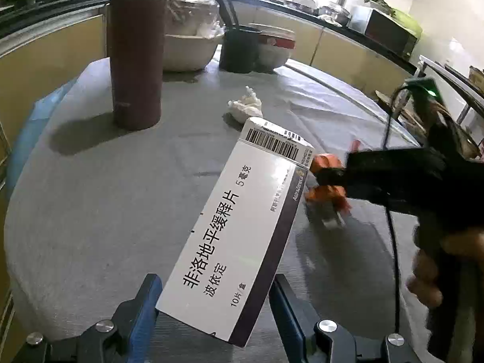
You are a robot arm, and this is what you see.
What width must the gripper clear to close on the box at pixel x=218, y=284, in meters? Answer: 0.042m.
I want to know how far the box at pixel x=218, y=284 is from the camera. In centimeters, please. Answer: 10.2cm.
